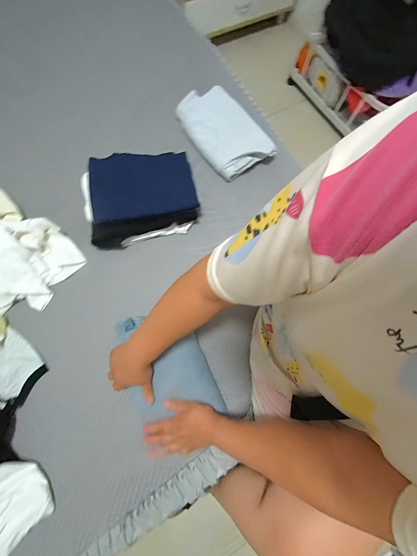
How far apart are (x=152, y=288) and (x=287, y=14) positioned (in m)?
1.916

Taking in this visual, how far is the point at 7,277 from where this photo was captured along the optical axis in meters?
0.502

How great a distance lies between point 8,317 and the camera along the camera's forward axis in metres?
0.518

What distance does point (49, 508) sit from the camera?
16.84 inches

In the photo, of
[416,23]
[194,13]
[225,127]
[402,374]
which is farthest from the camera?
[194,13]

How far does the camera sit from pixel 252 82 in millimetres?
1567

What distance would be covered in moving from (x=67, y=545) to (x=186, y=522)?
1.888ft

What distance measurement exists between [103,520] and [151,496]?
0.113m

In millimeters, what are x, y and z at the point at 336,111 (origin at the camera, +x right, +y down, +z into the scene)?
(716, -928, 1242)

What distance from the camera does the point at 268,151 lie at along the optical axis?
2.025 ft

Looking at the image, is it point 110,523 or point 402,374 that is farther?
point 110,523

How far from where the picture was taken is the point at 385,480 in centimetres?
24.4

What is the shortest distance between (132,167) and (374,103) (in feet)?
3.935

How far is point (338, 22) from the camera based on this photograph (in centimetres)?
106.4

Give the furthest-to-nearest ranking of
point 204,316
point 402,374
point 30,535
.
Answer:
point 30,535, point 204,316, point 402,374

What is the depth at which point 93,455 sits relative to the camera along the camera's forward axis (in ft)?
1.601

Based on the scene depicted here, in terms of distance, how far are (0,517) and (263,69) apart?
7.435 feet

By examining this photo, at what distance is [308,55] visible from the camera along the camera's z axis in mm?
1176

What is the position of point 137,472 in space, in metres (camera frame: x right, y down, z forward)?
(-0.155, 0.421, 0.481)

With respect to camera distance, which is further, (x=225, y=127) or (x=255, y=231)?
(x=225, y=127)

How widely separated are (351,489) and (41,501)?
0.545 metres

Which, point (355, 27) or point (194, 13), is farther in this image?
point (194, 13)

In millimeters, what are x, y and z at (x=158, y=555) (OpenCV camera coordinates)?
(-165, 921, 739)
